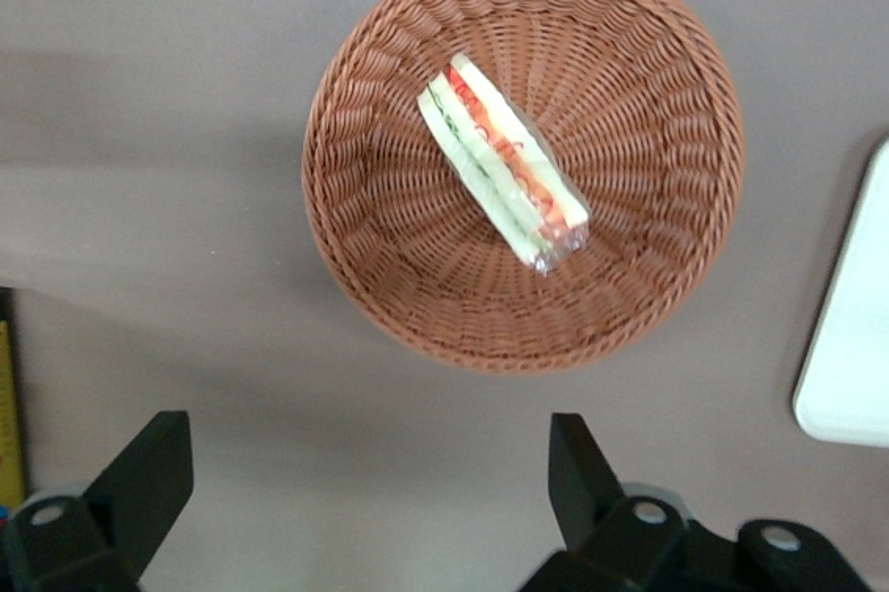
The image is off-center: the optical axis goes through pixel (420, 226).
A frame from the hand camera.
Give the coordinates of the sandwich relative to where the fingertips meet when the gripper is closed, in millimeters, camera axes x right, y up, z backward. (62, 91, -201)
